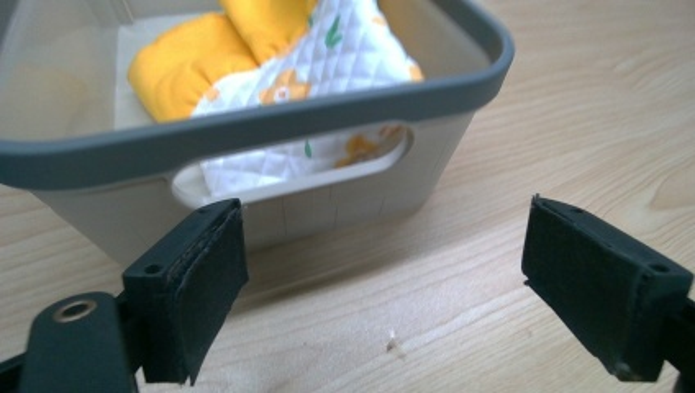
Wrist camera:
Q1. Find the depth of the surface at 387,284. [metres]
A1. That's 0.172 m.

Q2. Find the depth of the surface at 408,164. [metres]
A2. That's 0.157 m.

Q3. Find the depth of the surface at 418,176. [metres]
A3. That's 0.171 m.

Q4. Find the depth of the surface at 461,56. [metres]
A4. That's 0.166 m.

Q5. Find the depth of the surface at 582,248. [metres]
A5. That's 0.075 m.

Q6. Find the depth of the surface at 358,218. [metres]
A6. That's 0.186 m.

